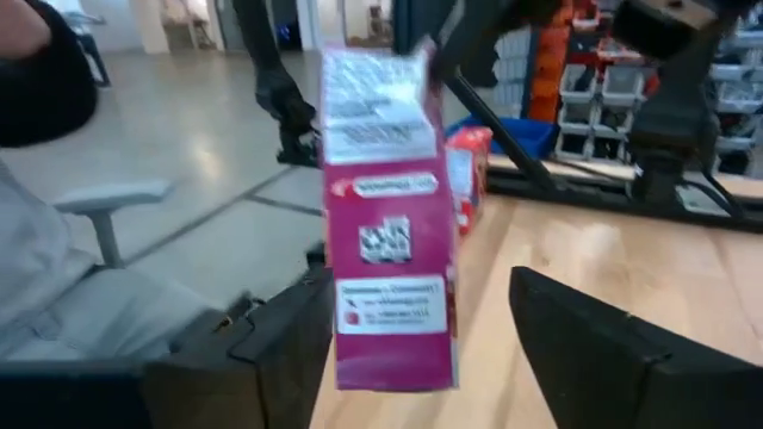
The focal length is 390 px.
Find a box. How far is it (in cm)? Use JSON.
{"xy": [388, 198], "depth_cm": 12.1}
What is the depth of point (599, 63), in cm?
182.6
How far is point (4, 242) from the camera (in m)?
0.593
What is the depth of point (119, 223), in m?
2.245
